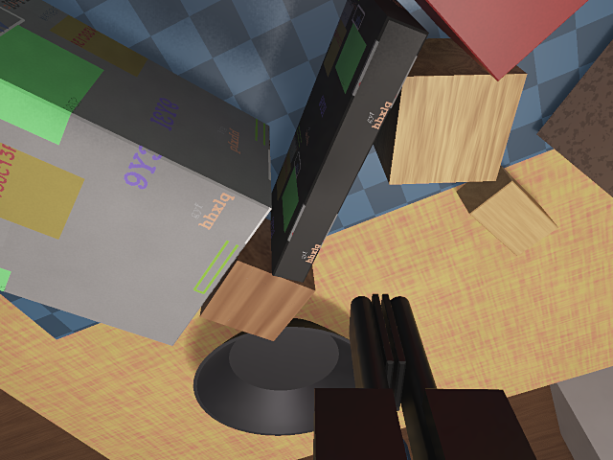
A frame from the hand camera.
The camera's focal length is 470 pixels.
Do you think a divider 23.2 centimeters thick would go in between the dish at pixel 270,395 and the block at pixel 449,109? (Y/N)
N.

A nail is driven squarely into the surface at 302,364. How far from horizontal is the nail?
90°.

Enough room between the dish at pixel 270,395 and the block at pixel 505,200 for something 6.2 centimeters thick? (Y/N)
Y.

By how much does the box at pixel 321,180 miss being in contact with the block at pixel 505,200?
8.7 centimeters.

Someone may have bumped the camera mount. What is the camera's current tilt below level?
52°.

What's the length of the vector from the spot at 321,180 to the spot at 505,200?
12.2 centimeters.

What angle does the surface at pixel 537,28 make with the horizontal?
0°.

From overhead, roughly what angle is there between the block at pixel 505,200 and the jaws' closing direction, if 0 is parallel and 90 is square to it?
42°.

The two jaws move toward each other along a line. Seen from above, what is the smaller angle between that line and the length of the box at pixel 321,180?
70°.

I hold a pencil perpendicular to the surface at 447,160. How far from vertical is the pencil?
0°.

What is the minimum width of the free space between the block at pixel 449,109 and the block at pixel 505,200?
2.9 centimeters.

